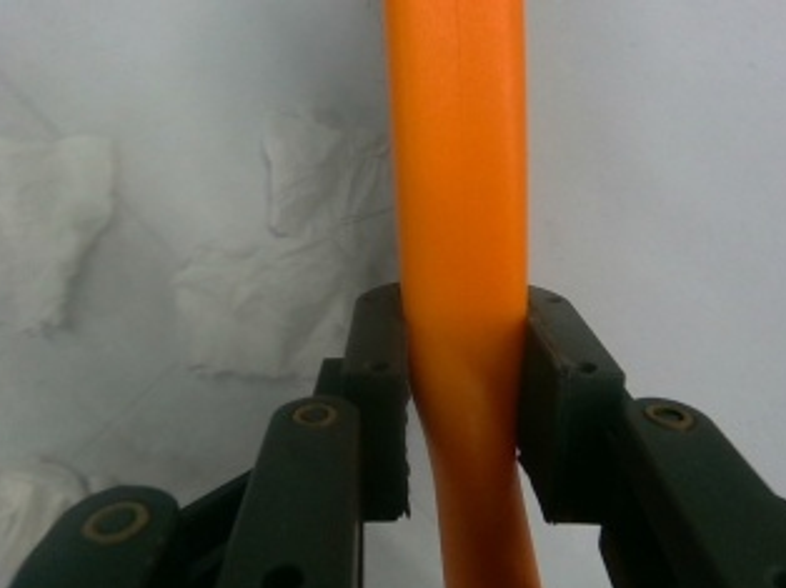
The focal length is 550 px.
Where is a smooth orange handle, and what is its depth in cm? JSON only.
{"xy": [456, 41], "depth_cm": 7.9}
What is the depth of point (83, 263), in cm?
14.4
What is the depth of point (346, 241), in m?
0.153
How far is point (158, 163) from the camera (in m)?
0.146
